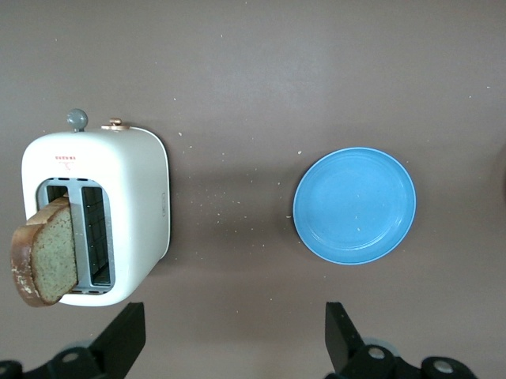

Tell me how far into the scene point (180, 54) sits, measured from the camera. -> 47.0 centimetres
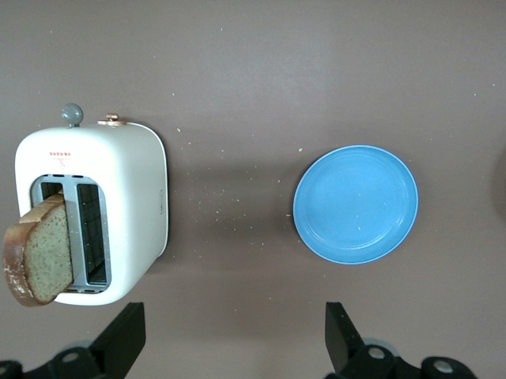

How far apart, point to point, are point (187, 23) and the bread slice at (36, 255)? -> 36.6 centimetres
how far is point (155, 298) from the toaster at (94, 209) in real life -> 24.8 centimetres
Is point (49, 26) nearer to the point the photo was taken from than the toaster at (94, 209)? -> No
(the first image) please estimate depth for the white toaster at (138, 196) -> 38.8 centimetres
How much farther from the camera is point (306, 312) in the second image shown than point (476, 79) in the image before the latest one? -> 9.5 centimetres
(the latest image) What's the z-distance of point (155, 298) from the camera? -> 56.4 centimetres
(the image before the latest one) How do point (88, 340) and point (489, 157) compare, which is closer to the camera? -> Point (489, 157)
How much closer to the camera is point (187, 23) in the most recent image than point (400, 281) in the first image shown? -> 10.2 centimetres
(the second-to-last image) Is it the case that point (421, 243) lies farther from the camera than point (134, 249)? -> Yes
